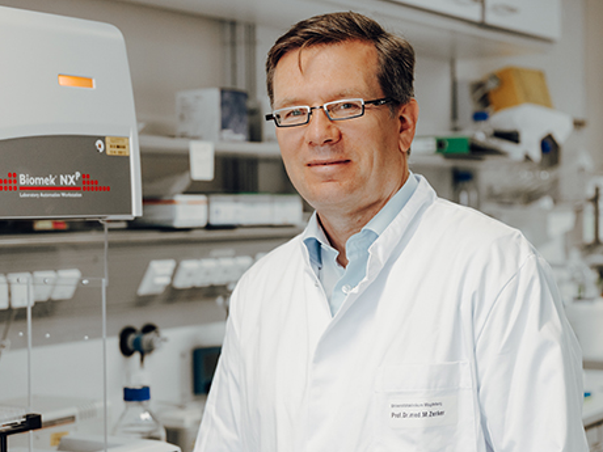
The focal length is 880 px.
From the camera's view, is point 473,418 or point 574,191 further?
point 574,191

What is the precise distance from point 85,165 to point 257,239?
1.18 metres

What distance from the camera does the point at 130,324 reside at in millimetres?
2206

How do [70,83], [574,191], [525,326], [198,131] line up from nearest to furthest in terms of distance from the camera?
1. [525,326]
2. [70,83]
3. [198,131]
4. [574,191]

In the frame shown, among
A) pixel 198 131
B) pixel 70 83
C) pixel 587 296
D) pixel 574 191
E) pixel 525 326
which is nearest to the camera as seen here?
pixel 525 326

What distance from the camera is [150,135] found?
80.4 inches

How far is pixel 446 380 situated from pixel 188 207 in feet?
3.31

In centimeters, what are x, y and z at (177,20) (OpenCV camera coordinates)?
(-33, -55, 234)

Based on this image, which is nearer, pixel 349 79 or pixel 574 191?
pixel 349 79

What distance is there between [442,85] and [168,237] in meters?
1.57

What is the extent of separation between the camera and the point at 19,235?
1711 millimetres

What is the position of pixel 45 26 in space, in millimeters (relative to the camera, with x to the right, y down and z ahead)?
(-389, -303, 1333)

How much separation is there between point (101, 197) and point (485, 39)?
5.76 feet

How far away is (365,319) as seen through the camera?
1282mm

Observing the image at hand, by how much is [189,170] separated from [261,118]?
23 cm

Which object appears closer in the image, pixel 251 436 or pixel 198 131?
pixel 251 436

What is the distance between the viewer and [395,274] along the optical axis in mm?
1289

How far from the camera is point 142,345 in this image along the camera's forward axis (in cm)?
215

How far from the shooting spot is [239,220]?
2.21 metres

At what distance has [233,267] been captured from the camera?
7.88 ft

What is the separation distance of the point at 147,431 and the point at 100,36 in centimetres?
92

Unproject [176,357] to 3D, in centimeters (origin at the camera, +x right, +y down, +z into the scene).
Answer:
(-33, 35, 234)

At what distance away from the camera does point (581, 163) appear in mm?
3769
